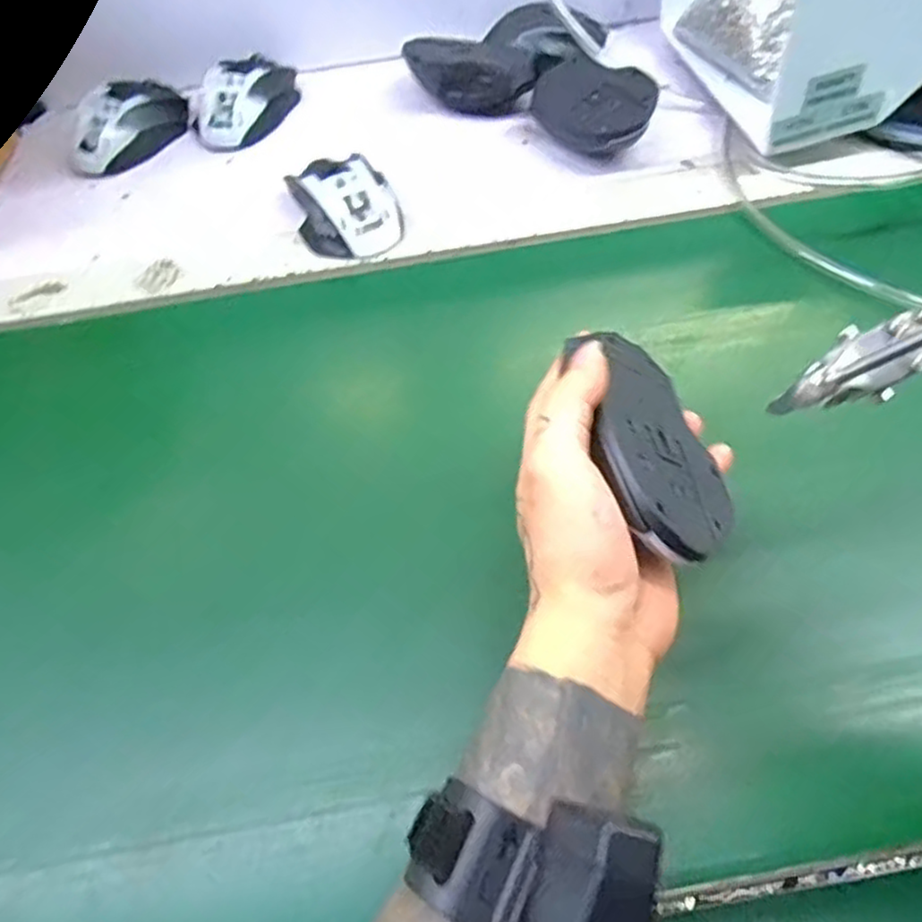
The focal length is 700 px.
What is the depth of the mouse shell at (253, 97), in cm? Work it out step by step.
Edge pixels: (197, 99), (300, 99)
Actual size ~ 9.1 cm
Apparent size = 300 - 197 = 103 px
Distance from the camera = focal length * actual size / apparent size = 700 * 9.1 / 103 = 61.8 cm
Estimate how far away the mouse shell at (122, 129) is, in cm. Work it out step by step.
Edge pixels: (74, 128), (187, 128)
Actual size ~ 9.8 cm
Apparent size = 187 - 74 = 113 px
Distance from the camera = focal length * actual size / apparent size = 700 * 9.8 / 113 = 60.7 cm
